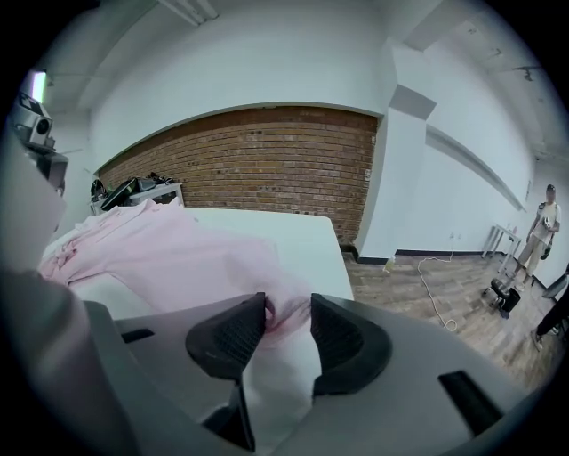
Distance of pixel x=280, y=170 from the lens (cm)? 120.6 cm
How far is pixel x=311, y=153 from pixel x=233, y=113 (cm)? 85.2 cm
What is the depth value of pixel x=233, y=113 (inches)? 38.9 in
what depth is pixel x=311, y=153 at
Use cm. 110.7 cm
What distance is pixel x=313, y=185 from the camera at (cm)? 123.6 cm
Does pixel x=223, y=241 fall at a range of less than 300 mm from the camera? yes
